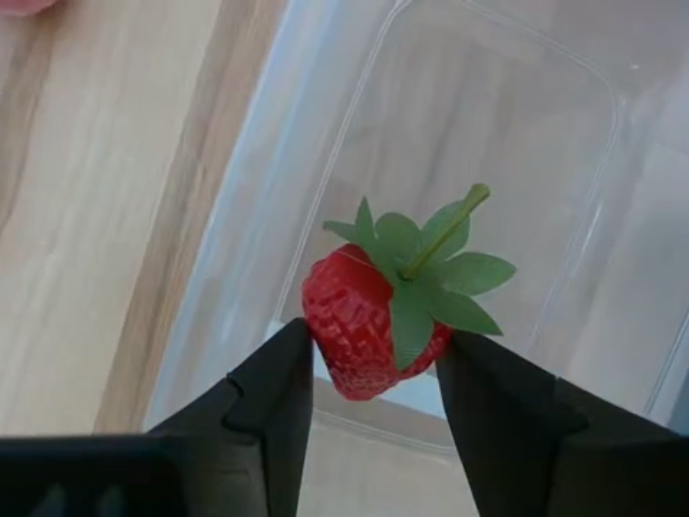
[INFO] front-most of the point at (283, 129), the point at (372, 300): The point at (372, 300)
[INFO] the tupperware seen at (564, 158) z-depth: 14.6 centimetres
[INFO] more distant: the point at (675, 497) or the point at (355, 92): The point at (355, 92)
